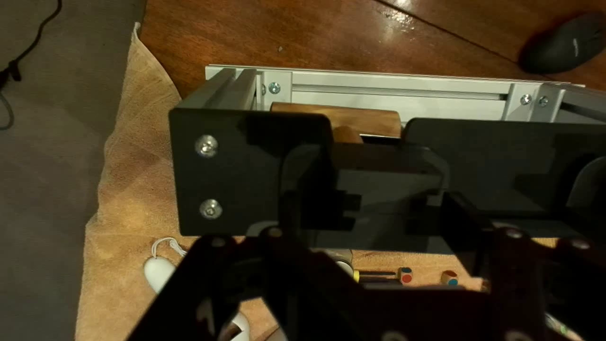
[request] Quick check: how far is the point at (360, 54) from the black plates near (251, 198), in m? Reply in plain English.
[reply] approx 0.303 m
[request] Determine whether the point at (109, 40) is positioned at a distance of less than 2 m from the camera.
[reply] Yes
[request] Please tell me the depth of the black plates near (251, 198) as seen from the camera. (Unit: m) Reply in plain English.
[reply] 0.211 m or so.
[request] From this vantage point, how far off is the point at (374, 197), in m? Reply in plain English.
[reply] Estimated at 0.170 m.
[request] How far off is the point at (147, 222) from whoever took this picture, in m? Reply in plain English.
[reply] I'd estimate 0.494 m.
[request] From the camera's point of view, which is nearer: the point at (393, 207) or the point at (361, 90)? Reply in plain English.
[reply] Pretty sure it's the point at (393, 207).
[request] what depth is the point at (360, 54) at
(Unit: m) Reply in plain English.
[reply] Around 0.442 m.
